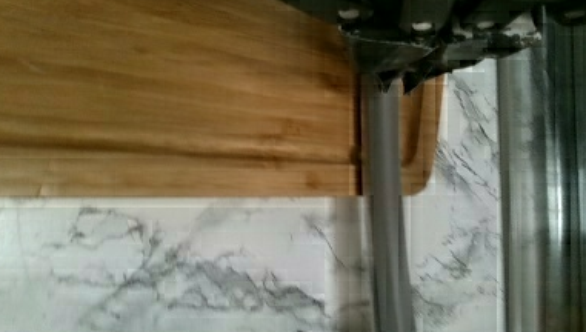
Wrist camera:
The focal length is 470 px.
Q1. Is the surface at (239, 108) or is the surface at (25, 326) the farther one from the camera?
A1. the surface at (239, 108)

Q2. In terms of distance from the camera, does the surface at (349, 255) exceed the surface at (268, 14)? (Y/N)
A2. Y

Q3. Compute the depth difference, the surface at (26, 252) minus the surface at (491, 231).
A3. -14.9 centimetres

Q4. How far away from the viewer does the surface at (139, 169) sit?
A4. 16.4 centimetres

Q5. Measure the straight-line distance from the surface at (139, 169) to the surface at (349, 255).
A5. 11.8 centimetres

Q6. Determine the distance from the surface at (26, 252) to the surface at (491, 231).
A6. 26.5 centimetres

